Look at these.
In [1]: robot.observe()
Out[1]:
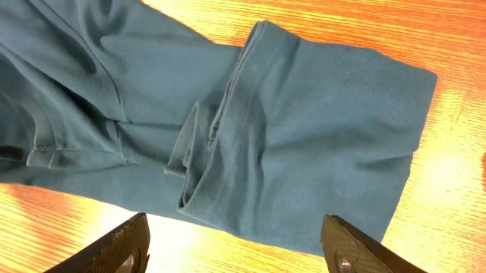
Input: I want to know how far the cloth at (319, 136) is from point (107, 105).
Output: 213 mm
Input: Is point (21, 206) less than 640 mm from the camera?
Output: Yes
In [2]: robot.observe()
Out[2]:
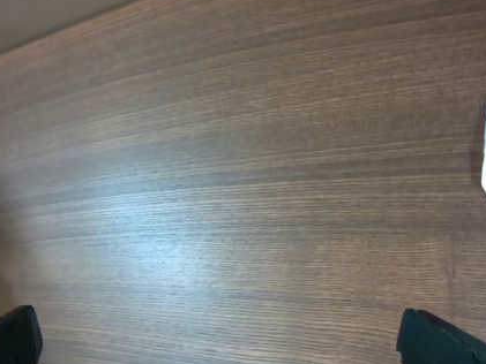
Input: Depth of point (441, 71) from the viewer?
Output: 291 mm
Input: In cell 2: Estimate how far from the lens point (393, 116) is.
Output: 298 mm
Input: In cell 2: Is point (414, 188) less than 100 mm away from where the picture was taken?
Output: No
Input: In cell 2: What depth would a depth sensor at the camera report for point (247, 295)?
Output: 317 mm
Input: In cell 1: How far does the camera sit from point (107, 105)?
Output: 253 mm
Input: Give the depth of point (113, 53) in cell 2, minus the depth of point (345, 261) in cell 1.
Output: 357 mm
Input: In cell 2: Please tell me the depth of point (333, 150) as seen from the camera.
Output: 312 mm
